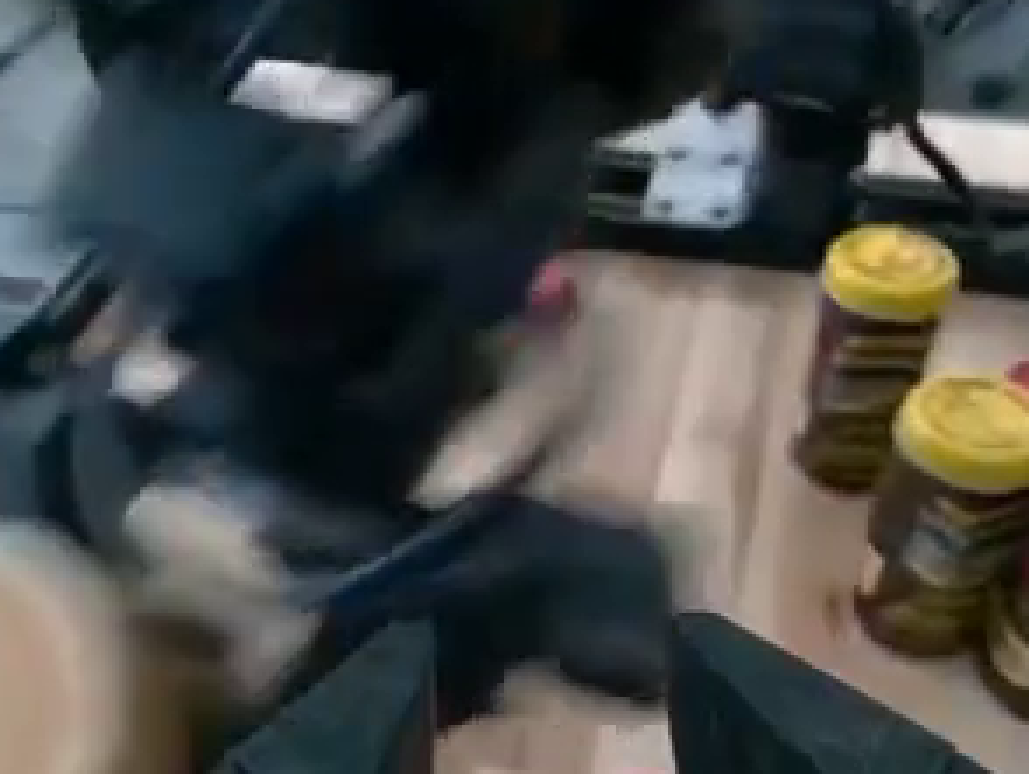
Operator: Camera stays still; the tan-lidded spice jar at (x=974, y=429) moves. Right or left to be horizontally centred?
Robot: left
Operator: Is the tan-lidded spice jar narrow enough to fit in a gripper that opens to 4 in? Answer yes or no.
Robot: Yes.
